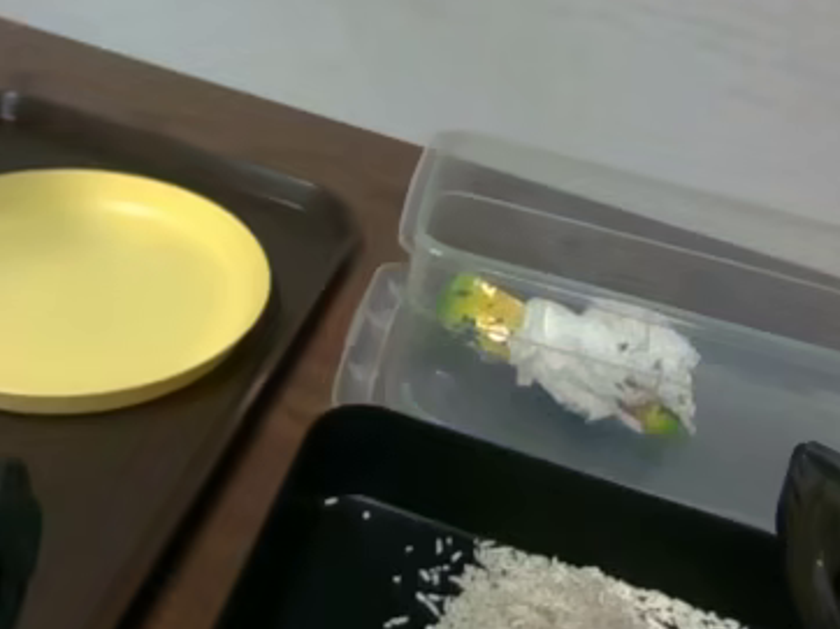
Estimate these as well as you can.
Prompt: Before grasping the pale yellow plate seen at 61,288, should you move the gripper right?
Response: No

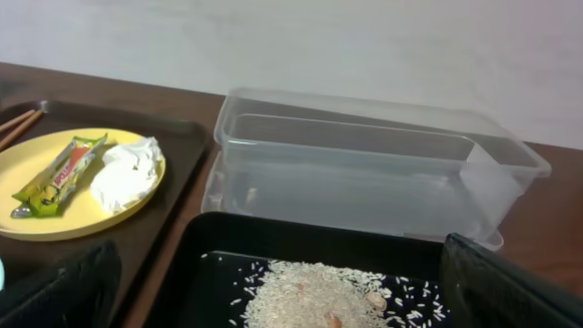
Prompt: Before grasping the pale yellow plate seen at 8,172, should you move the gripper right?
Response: No

